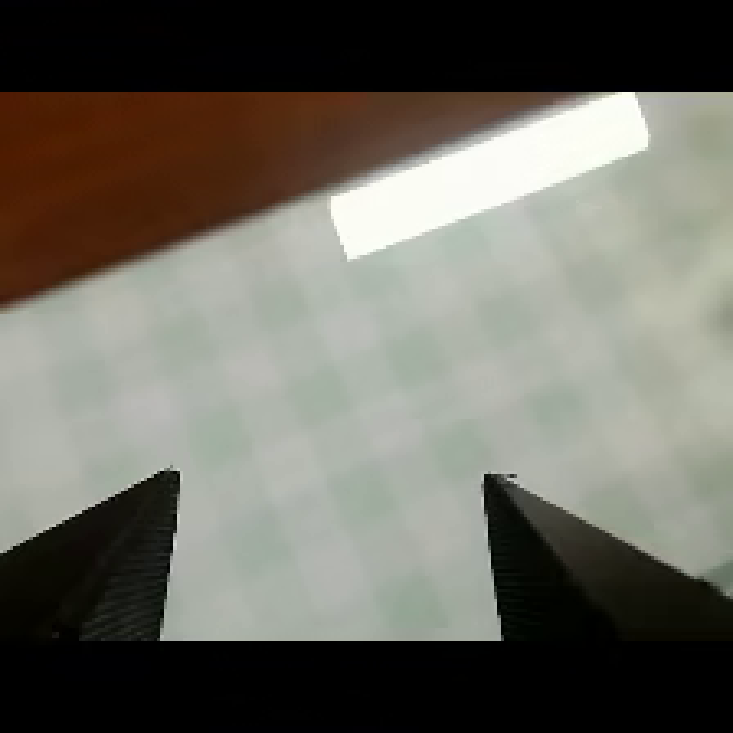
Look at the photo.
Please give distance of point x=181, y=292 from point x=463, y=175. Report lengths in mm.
About 247mm.
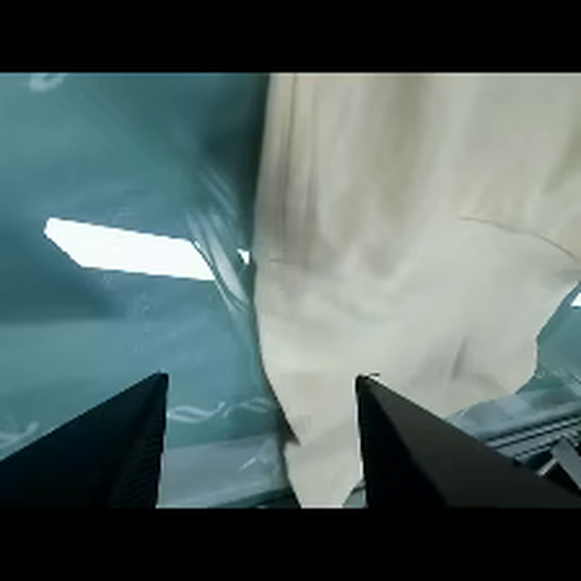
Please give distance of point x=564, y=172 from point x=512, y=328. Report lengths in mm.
About 107mm.
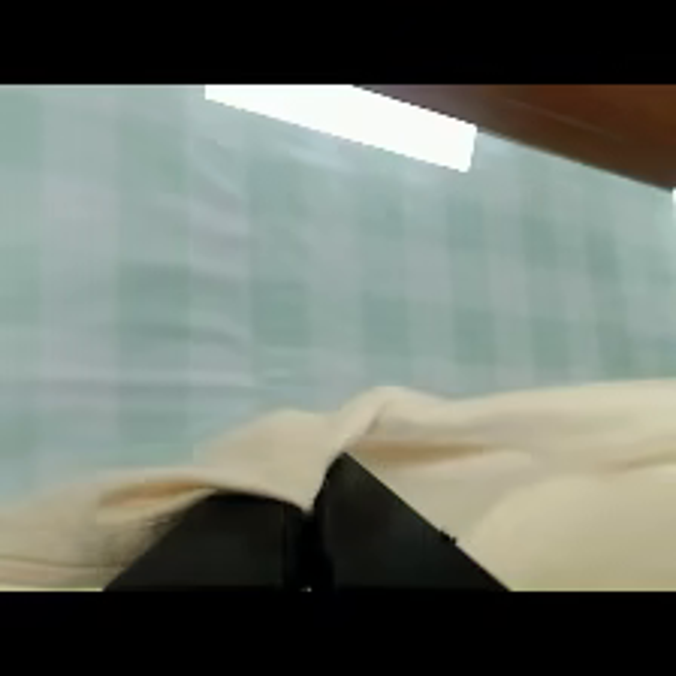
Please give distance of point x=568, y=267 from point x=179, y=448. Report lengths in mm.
About 353mm.
